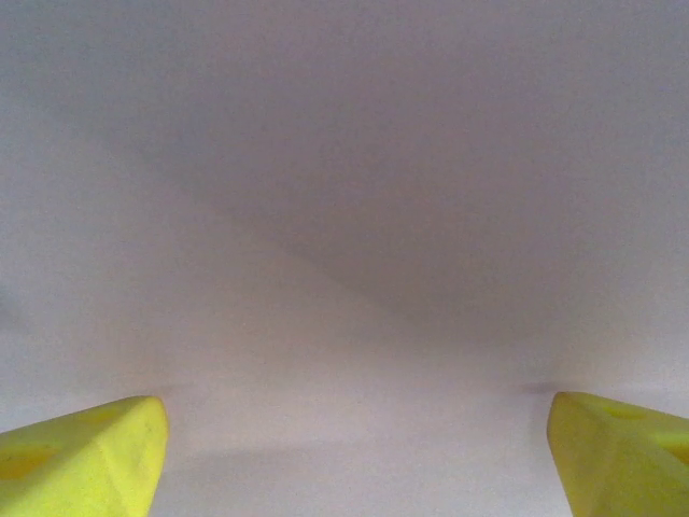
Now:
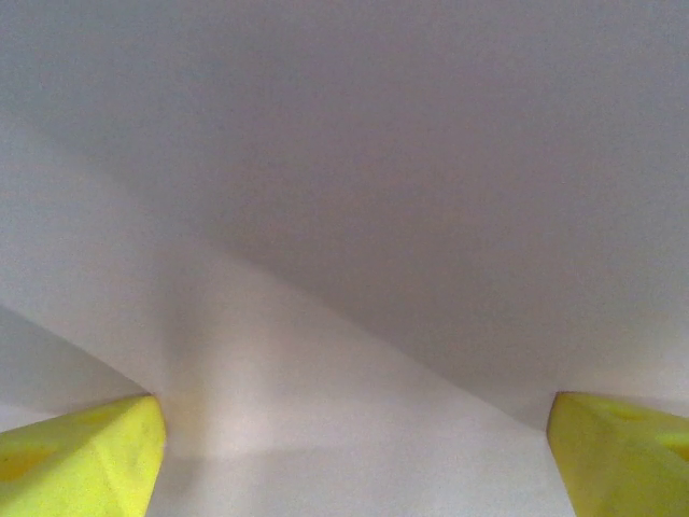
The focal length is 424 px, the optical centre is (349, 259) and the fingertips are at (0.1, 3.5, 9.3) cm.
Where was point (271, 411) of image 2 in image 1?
[273, 407]
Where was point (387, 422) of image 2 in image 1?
[383, 416]
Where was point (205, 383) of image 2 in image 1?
[207, 381]
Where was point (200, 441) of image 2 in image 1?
[205, 436]
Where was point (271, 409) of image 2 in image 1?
[273, 405]
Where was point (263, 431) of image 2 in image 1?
[265, 426]
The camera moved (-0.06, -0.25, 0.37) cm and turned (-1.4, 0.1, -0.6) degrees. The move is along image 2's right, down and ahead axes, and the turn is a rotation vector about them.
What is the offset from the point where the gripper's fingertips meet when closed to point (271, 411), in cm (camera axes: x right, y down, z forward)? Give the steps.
Match in image 1: (273, 407)
Lens distortion: small
Corrected for the turn = (273, 407) rotated by (1.4, -0.1, 0.6) degrees = (271, 395)
Shift in y = 395 - 411 = -16 px
Pixels from centre = 395 - 259 = 136 px
Depth = (focal length * move down - pixels from centre * move ahead) / shift = (424 * (-0.25) - 136 * 0.37) / (-16) = (-106 - 50.32) / (-16) = -156.32 / (-16) = 9.8 cm
Right of the camera = (x - centre x) * depth / focal length = (271 - 349) * 9.8 / 424 = -1.8 cm
Down from the camera = (y - centre y) * depth / focal length = (411 - 259) * 9.8 / 424 = 3.5 cm
Offset = (right, down, depth) - fingertips = (-1.8, 3.5, 9.8) - (0.1, 3.5, 9.3) = (-1.9, 0.0, 0.5) cm
Would the fingertips close on that exact spot? yes
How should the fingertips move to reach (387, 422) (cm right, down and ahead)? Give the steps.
Match in image 1: (383, 416)
Lens distortion: small
Corrected for the turn = (383, 416) rotated by (1.4, -0.1, 0.6) degrees = (380, 405)
Shift in y = 405 - 422 = -17 px
Pixels from centre = 405 - 259 = 146 px
Depth = (focal length * move down - pixels from centre * move ahead) / shift = (424 * (-0.25) - 146 * 0.37) / (-17) = (-106 - 54.02) / (-17) = -160.02 / (-17) = 9.4 cm
Right of the camera = (x - centre x) * depth / focal length = (387 - 349) * 9.4 / 424 = 0.8 cm
Down from the camera = (y - centre y) * depth / focal length = (422 - 259) * 9.4 / 424 = 3.6 cm
Offset = (right, down, depth) - fingertips = (0.8, 3.6, 9.4) - (0.1, 3.5, 9.3) = (0.7, 0.1, 0.1) cm
Would the fingertips close on that exact spot? yes
